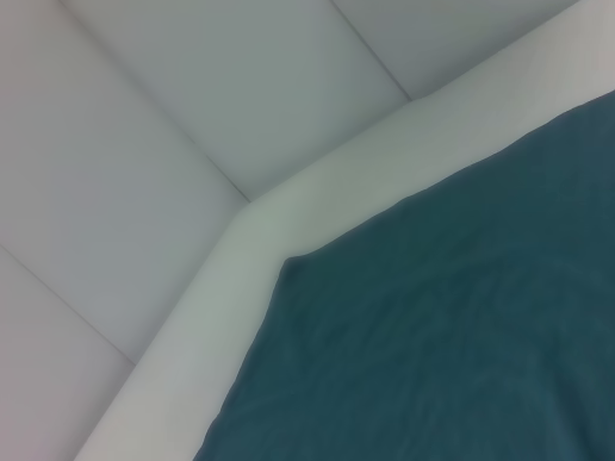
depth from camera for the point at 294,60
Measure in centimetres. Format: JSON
{"value_cm": 103.6}
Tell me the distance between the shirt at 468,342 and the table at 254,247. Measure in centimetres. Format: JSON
{"value_cm": 56.8}
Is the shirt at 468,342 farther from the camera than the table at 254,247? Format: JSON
{"value": false}
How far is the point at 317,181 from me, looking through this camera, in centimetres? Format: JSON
{"value_cm": 104.7}
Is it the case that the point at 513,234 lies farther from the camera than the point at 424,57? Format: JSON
{"value": false}
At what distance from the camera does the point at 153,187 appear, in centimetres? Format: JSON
{"value_cm": 114.8}
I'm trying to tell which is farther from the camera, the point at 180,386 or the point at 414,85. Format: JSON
{"value": "point at 414,85"}
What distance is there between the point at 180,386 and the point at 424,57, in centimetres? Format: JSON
{"value_cm": 52.1}
